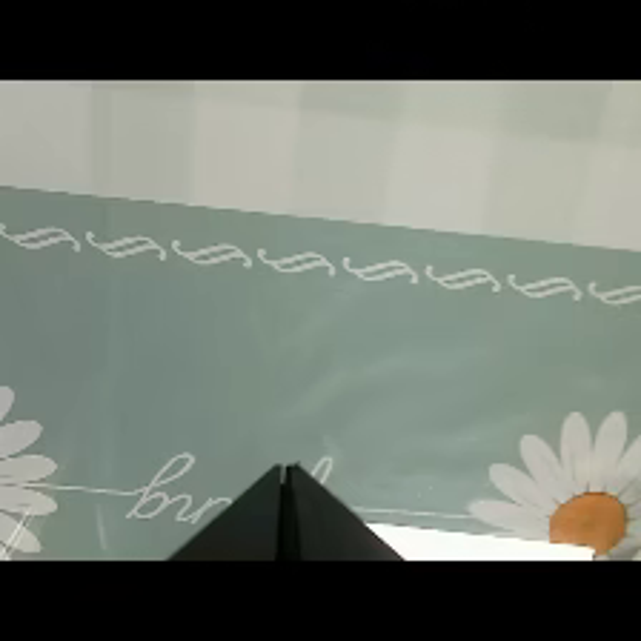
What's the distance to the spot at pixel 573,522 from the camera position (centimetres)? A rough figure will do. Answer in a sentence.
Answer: The spot at pixel 573,522 sits 34 centimetres from the camera.
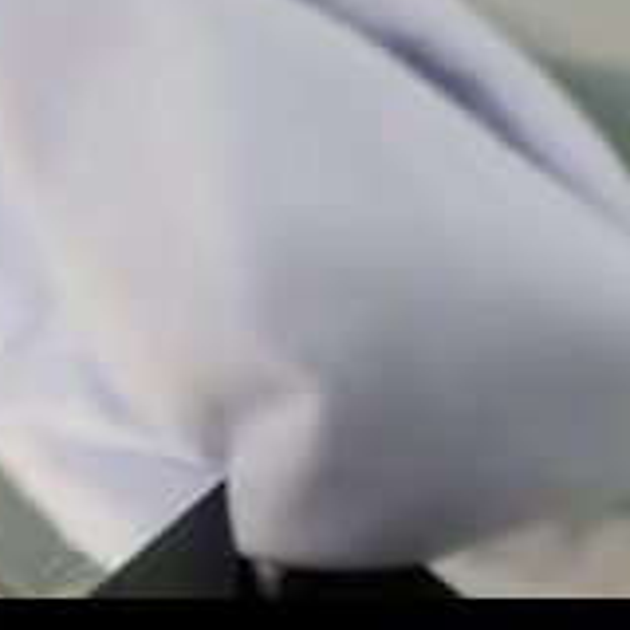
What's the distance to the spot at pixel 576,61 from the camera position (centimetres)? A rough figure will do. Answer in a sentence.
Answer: The spot at pixel 576,61 sits 14 centimetres from the camera.
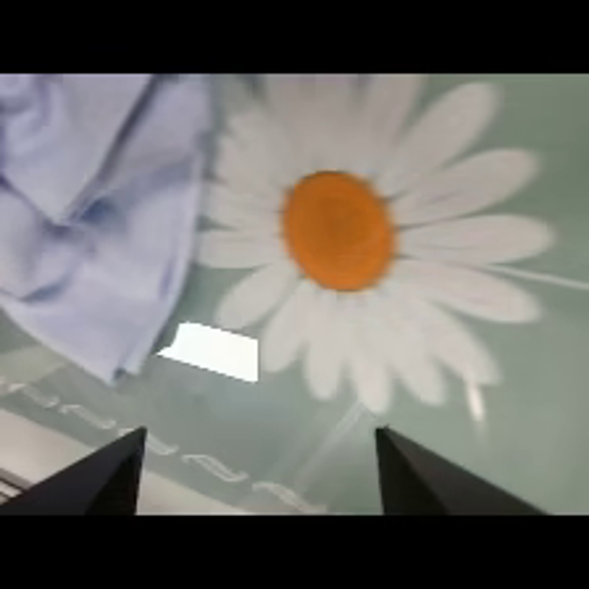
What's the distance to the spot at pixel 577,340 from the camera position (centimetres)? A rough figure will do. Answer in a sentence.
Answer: The spot at pixel 577,340 sits 18 centimetres from the camera.
